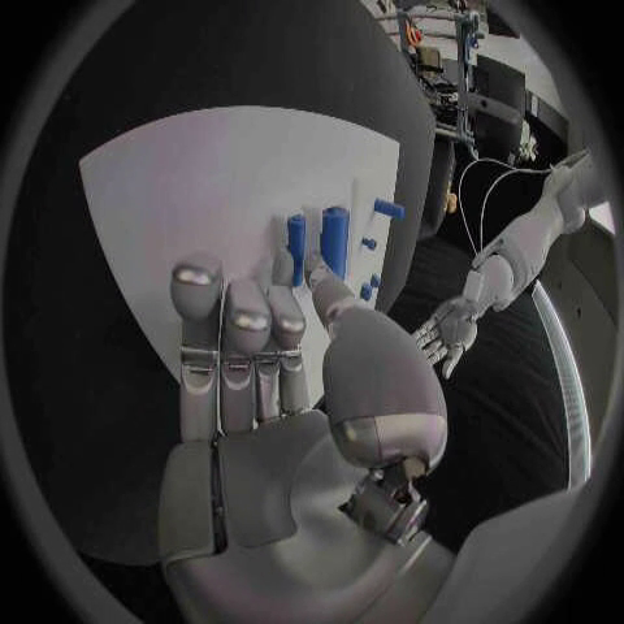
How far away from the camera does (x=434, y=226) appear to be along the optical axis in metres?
1.112

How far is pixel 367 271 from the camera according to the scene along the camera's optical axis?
0.981ft

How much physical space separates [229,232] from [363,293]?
24.1 cm

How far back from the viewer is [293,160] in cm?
12.3

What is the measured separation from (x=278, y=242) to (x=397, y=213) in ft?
0.566

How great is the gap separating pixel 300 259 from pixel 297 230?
0.021 m

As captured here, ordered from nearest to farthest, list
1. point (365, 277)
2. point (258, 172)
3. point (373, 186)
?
1. point (258, 172)
2. point (373, 186)
3. point (365, 277)

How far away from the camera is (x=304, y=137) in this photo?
0.120 metres

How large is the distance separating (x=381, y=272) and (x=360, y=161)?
0.779ft

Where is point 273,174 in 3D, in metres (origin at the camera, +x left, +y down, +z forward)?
(0.025, -0.083, 0.117)

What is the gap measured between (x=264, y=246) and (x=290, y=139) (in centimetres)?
7.4

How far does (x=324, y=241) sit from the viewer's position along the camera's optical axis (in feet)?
0.507

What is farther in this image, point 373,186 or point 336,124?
point 373,186

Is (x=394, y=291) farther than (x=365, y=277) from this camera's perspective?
Yes

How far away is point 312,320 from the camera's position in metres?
0.222

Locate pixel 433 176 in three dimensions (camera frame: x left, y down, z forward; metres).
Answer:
(-0.905, -0.769, 0.906)

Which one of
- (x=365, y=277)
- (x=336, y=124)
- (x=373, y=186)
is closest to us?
(x=336, y=124)

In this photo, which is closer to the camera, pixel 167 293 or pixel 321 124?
pixel 167 293

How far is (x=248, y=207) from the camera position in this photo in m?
0.114

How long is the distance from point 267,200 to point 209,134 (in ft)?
0.189

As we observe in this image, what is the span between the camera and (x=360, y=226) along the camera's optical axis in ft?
0.739

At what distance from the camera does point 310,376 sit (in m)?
0.279

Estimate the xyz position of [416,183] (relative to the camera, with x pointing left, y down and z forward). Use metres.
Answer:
(-0.311, -0.287, 0.385)
